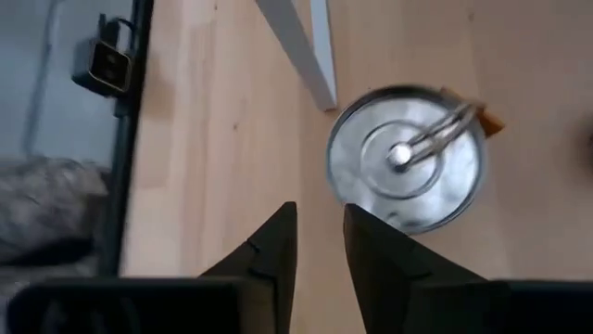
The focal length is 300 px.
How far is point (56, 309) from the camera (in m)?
0.03
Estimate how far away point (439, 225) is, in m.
0.14
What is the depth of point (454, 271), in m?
0.06
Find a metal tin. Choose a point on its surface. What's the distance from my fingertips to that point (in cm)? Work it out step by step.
Where the fingertips would meet: at (324, 217), depth ~ 10.9 cm
Metal tin: at (396, 110), depth ~ 15.4 cm
Forward = object depth - fingertip depth = 15.4 - 10.9 = 4.5 cm
Right of the fingertips ~ 4.2 cm
Down from the fingertips ~ -4.7 cm
Total distance = sqrt(forward**2 + right**2 + down**2) = sqrt(4.5**2 + 4.2**2 + (-4.7)**2) = 7.7 cm
